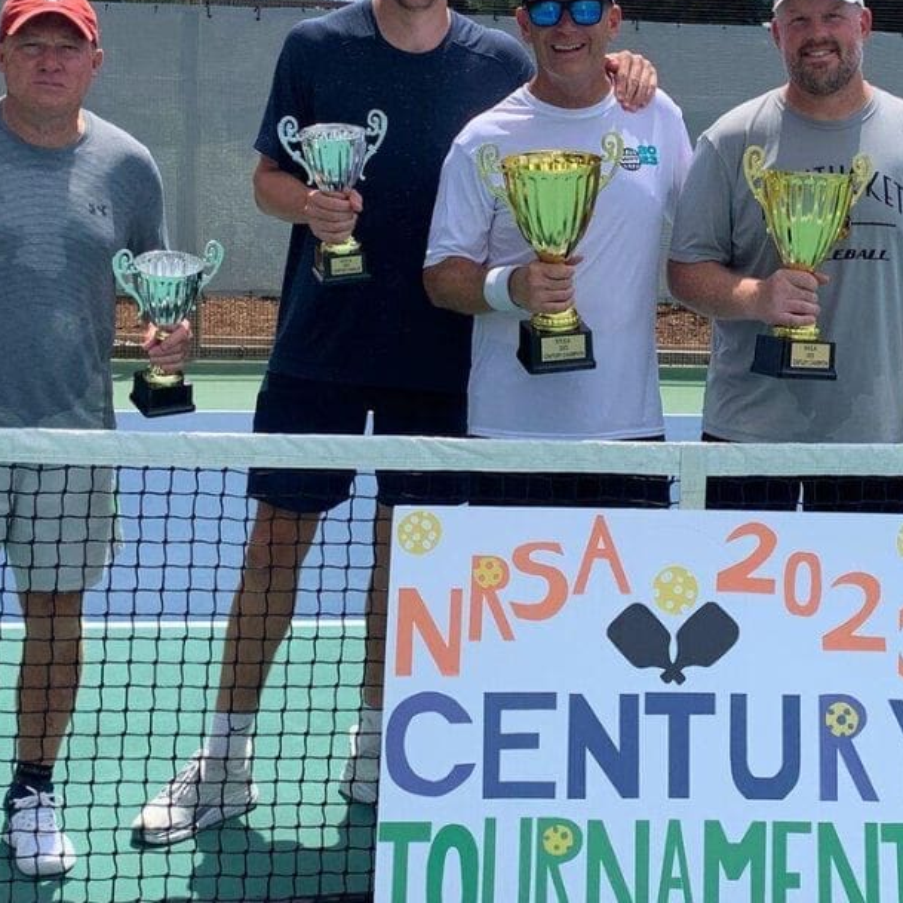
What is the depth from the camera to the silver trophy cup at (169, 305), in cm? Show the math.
Edges: (167, 249), (167, 416)
Actual size across the view: about 34.9 cm
Size in the image = 416 - 249 = 167 px
Focal length: about 1670 px
Distance from the camera = focal length * actual size / size in the image = 1670 * 34.9 / 167 = 349.0 cm
